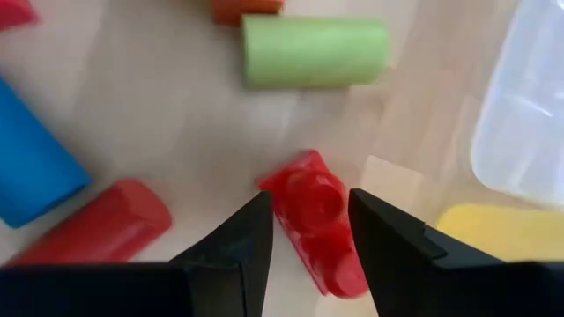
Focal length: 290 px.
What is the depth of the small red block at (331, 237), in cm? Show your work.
Physical span ≈ 6.7 cm
Edge pixels: (287, 163), (364, 292)
Apparent span = sqrt((364 - 287)^2 + (292 - 163)^2) = 150 px
Distance from the camera = focal length * physical span / apparent span = 290 * 6.7 / 150 = 13.0 cm
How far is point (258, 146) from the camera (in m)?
0.140
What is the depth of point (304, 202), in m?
0.120
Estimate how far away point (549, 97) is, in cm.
17.8
